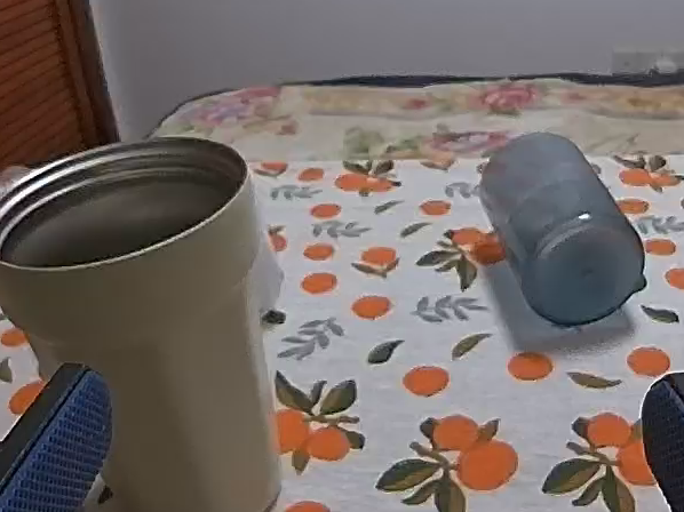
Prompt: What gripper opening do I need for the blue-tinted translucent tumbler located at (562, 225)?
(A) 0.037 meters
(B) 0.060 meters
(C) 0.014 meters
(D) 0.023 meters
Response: (B) 0.060 meters

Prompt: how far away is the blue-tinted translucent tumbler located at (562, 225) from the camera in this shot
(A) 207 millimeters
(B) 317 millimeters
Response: (B) 317 millimeters

